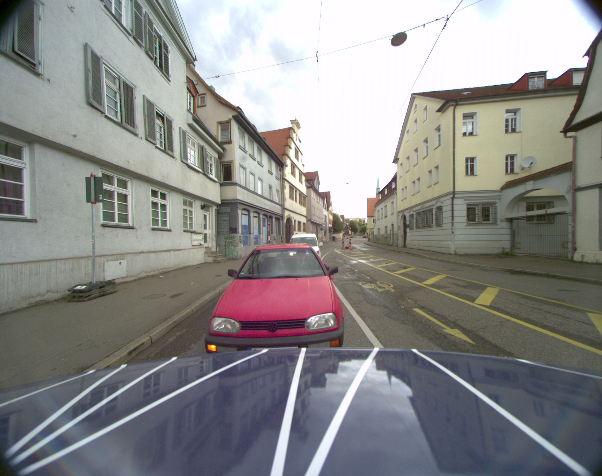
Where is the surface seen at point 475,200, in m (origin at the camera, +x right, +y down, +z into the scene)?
(12.42, -2.68, 15.12)

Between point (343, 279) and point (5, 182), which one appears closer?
point (5, 182)

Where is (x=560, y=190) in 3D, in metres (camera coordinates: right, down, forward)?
(13.63, -2.49, 11.09)

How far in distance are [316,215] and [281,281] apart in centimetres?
3720

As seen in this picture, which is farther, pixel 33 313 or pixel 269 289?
pixel 33 313

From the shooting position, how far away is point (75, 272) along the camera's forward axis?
5.38 metres

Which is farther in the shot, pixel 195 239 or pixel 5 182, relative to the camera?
pixel 195 239

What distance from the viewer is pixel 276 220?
23021 mm

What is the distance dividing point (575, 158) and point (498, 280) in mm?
8604

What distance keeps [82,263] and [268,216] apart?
14.6 m

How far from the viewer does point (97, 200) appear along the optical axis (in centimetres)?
527

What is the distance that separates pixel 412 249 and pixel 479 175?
29.3 feet

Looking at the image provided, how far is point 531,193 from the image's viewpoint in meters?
14.5

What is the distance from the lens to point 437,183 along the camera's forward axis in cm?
1750

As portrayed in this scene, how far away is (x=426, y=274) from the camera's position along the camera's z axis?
8.80 meters

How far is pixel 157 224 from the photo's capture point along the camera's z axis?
870 cm

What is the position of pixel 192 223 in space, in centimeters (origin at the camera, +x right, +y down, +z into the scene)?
(-559, -74, 1126)

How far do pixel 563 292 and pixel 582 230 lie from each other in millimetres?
7371

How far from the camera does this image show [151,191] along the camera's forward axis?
8341 mm

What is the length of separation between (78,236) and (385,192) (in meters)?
39.5

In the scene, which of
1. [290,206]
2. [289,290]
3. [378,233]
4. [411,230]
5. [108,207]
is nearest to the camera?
[289,290]

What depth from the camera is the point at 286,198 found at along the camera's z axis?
24904 mm

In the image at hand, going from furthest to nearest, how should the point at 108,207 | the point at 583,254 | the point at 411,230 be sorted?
the point at 411,230
the point at 583,254
the point at 108,207
